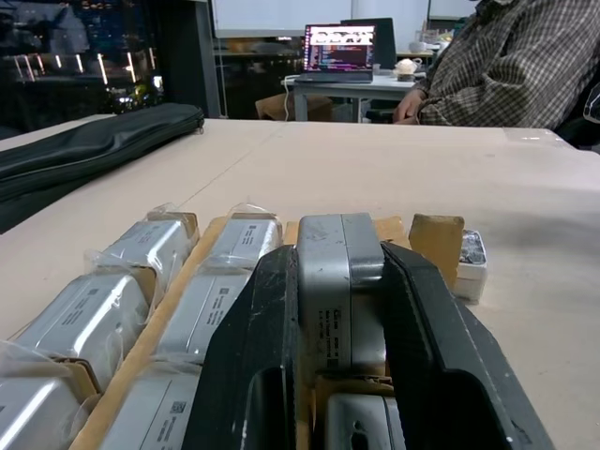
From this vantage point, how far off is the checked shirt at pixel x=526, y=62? about 668 mm
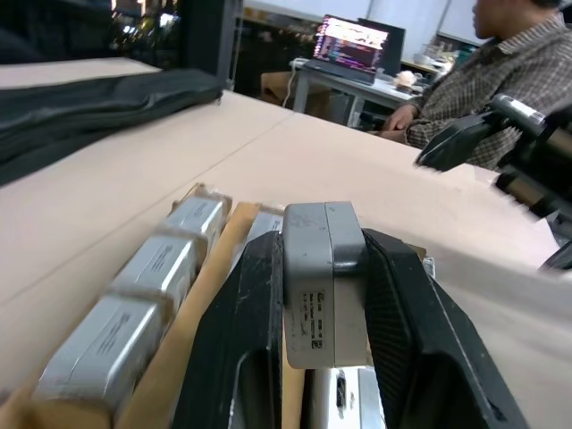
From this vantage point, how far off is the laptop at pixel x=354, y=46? about 1487 mm
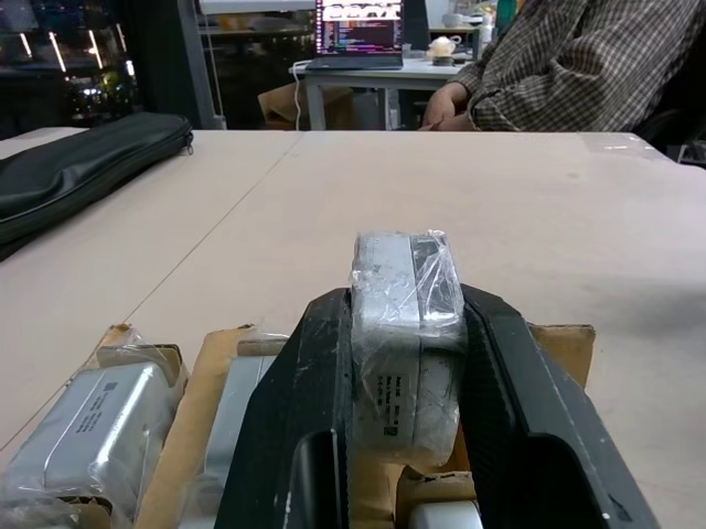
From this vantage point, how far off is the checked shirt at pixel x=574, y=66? about 648 mm
